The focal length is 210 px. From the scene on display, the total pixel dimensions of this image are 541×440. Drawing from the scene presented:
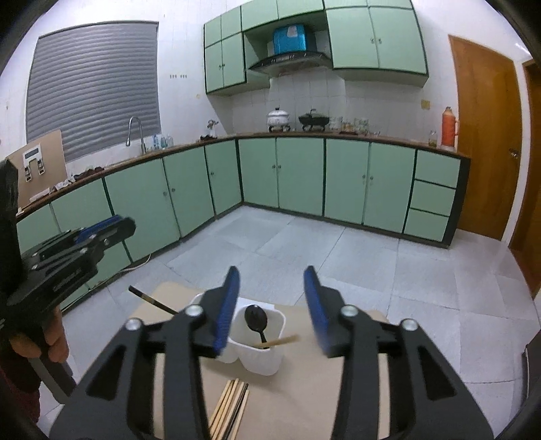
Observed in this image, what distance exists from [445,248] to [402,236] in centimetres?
44.2

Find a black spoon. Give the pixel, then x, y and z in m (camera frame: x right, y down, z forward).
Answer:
(257,322), at (-0.022, 0.146, 0.277)

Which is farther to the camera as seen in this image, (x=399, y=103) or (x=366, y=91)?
(x=366, y=91)

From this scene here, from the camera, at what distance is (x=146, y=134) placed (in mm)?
1621

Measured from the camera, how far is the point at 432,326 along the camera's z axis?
735 millimetres

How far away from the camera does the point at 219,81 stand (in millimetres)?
1880

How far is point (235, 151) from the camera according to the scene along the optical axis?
2.026m

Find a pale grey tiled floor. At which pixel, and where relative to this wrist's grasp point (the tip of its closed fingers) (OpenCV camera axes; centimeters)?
[389,267], offset (77.7, 27.0, 107.1)

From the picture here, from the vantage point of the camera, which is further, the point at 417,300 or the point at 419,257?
the point at 419,257

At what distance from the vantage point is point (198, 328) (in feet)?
0.249

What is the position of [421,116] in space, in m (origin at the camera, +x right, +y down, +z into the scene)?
(1.373, -0.967, 1.362)

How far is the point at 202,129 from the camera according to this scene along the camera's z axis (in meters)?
2.173

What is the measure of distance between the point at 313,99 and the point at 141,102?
68.88 inches

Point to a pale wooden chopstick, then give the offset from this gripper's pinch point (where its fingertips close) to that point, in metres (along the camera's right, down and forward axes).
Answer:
(282,341), offset (0.010, 0.086, 0.058)

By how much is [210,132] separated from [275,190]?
106.8 cm

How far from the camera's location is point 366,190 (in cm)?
149.9

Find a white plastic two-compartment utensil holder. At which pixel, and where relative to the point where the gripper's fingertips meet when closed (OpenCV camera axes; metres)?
(260,359), offset (-0.017, 0.156, 0.116)

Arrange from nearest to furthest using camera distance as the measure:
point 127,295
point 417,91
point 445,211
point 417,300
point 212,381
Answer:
point 212,381 < point 417,300 < point 127,295 < point 445,211 < point 417,91

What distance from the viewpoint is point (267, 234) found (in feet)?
5.627

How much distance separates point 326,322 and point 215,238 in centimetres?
171.2

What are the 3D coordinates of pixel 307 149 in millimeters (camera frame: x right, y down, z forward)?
(289, -603, 1634)
